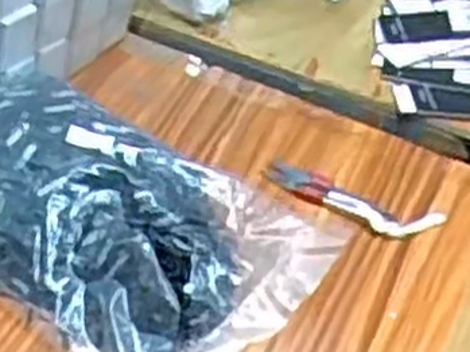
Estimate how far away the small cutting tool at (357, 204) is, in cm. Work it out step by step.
Edge pixels: (267, 168), (443, 224)
True size parallel to the image plane ≈ 13.6 cm
Size in pixels = √((443 - 267)² + (224 - 168)²) = 185 px
Focal length ≈ 1000 px
Distance from the camera = focal length × true size / size in pixels = 1000 × 13.6 / 185 = 73.5 cm
